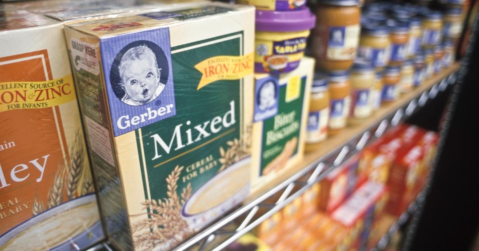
**Question:** I want the one farther from the camera, the jar with purple lid located at (281, 39) or the glass jar located at (318, 113). Tell me briefly.
**Answer:** The glass jar, by depth.

**Question:** I want the one farther from the camera, the spot at (310, 152) or the spot at (229, 83). Tell me briefly.
**Answer:** The spot at (310, 152), by depth.

**Question:** I want the one farther from the camera, the jar lid located at (285, 20) or the spot at (185, 30). Tell me briefly.
**Answer:** The jar lid located at (285, 20), by depth.

**Question:** Would you say the spot at (216, 201) sits under 120 cm away from the camera?
**Answer:** yes

**Question:** Please estimate how far the spot at (216, 201) lies from the jar lid located at (285, 20). Tell me briefly.
**Answer:** My estimate is 21.2 cm.

